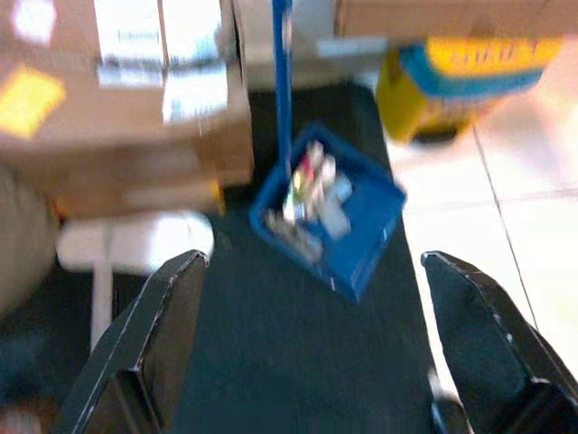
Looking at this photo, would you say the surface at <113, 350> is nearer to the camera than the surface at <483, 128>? yes
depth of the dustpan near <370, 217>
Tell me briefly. Estimated at 81.0 cm.
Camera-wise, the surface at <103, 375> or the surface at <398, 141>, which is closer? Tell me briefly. The surface at <103, 375>.
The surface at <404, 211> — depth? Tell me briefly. I'd estimate 83.0 cm.
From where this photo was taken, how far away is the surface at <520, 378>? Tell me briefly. 6.7 cm, roughly.
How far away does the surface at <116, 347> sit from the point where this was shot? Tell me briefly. 6.9 cm.
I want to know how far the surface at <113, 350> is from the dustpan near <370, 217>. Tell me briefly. That's roughly 77.0 cm.
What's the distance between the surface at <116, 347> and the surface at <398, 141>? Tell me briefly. Straight line: 87.8 cm.
